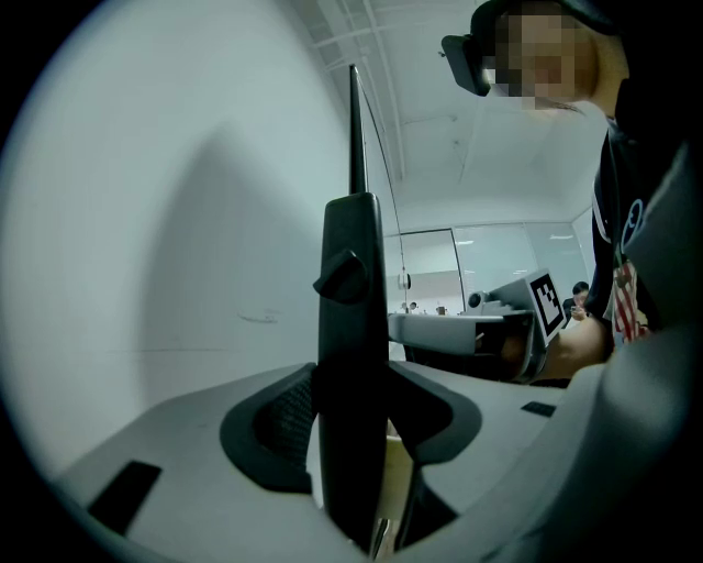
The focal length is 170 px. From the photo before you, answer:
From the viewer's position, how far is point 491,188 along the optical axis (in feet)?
6.898

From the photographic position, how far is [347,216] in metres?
0.106

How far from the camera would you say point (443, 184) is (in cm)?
237.3

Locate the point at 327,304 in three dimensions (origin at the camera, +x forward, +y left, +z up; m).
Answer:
(0.101, 0.016, -0.015)

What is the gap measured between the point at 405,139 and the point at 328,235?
2.736 metres

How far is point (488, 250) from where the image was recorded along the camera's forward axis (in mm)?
2047

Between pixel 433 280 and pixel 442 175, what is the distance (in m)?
1.853

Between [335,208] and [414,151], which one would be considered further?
[414,151]

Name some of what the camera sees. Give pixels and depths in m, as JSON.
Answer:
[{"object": "black stand post", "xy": [353, 289], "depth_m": 0.097}]

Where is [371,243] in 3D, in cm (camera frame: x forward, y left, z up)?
(10.2, -1.1, 2.2)

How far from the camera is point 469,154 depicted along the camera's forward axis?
184.2cm

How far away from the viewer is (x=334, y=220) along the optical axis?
108 millimetres

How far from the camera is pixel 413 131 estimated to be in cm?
174.5

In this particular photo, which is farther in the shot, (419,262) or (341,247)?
(419,262)

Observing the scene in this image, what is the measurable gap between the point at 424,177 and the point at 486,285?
2019 mm

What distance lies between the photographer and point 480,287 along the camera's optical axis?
2.016 m

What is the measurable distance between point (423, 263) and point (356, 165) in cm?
245.1

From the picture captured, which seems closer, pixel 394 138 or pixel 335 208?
pixel 335 208
